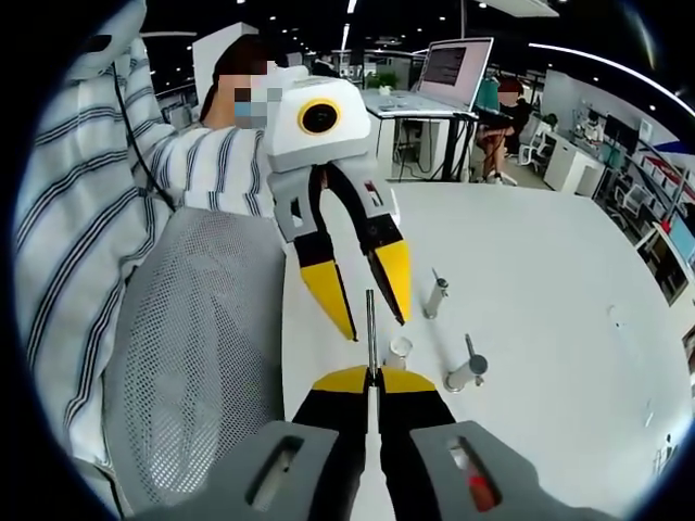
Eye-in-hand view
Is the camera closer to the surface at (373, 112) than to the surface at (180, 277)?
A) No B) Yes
A) No

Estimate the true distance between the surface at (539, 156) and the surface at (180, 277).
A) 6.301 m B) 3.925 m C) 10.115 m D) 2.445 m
B) 3.925 m

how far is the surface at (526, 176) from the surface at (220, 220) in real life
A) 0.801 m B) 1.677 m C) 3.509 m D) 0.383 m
C) 3.509 m

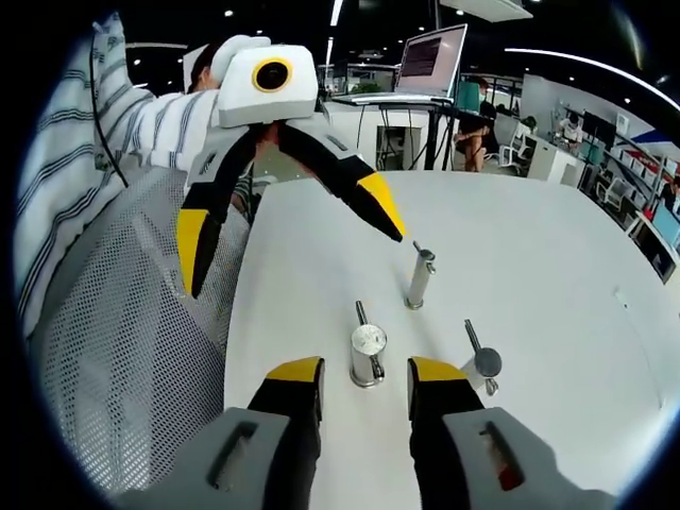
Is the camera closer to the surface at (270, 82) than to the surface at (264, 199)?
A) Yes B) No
A) Yes

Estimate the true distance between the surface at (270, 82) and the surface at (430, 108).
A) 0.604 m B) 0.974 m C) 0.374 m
A) 0.604 m

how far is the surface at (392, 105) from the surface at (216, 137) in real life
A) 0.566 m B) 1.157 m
A) 0.566 m

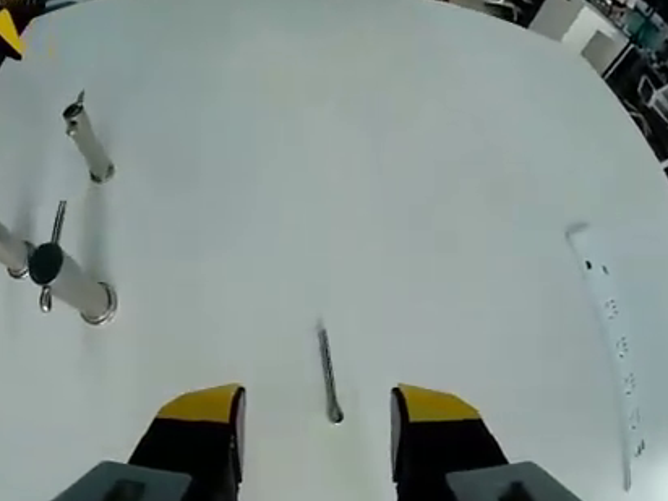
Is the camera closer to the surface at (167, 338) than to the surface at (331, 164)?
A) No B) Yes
B) Yes

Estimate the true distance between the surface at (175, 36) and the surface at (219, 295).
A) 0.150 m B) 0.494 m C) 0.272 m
C) 0.272 m

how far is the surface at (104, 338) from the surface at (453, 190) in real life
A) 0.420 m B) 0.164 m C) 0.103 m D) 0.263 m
D) 0.263 m

